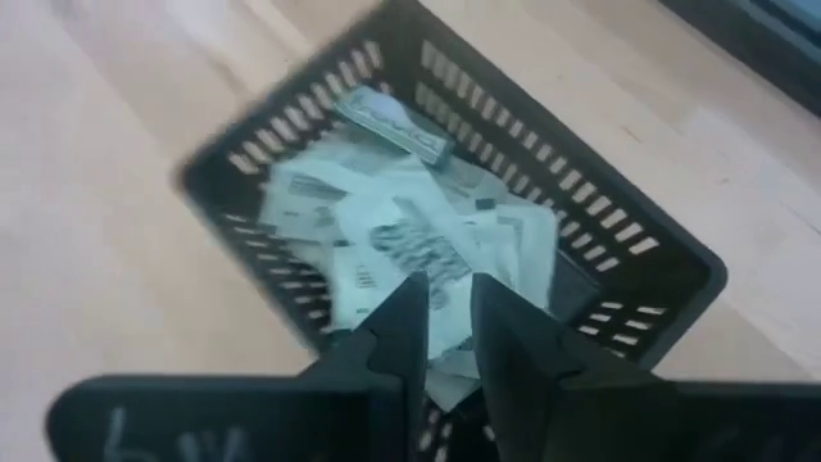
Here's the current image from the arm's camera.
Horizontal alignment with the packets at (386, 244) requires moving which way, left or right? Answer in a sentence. Relative to the end effector, the packets at (386, 244) falls on the left.
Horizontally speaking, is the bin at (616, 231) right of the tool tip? Yes
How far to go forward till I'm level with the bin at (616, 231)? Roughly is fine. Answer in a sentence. The approach depth from the fingertips to the bin at (616, 231) is about 5cm.
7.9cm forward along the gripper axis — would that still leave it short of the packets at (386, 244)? No
